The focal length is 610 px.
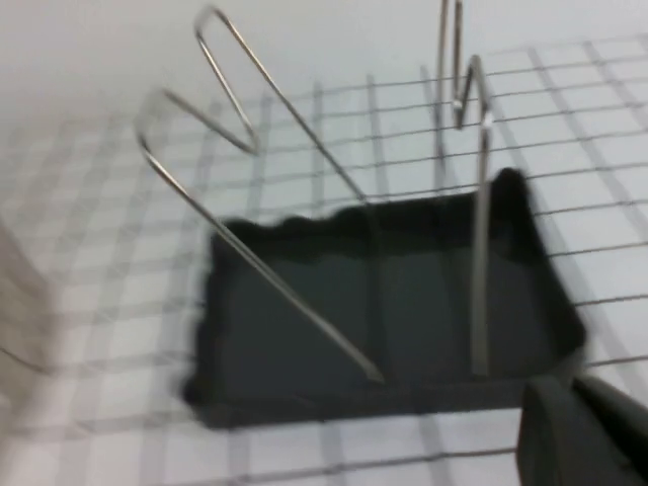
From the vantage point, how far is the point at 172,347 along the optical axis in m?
0.37

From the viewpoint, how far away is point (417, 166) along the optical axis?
1.520ft

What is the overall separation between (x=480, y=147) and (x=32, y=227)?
35.1 cm

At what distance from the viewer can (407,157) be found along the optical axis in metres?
0.47

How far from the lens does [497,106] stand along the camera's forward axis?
19.83 inches

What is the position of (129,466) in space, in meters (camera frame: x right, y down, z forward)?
(-0.100, 0.109, 0.322)

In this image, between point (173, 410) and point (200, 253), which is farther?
point (200, 253)

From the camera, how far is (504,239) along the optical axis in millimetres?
381

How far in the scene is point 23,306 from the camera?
37.7 centimetres

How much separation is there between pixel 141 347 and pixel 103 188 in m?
0.18

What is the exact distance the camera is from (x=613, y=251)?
0.37 metres

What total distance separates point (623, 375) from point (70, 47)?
512 mm

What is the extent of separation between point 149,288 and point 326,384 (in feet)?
0.50

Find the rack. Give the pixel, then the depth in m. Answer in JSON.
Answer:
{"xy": [385, 305], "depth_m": 0.359}

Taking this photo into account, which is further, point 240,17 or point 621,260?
point 240,17

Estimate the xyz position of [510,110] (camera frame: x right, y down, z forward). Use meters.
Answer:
(0.151, -0.117, 0.497)

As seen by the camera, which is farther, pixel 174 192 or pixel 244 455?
pixel 174 192

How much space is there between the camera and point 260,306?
0.38 meters
